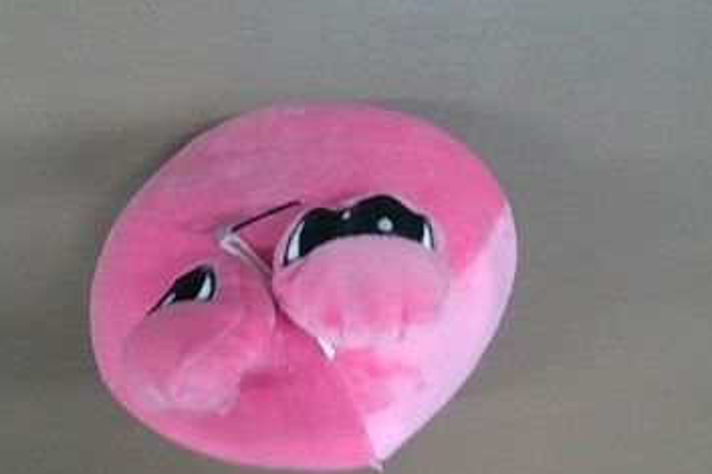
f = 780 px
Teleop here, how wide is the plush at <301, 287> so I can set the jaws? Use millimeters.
roughly 153 millimeters
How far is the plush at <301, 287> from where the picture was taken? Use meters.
The plush at <301, 287> sits about 0.237 meters away.
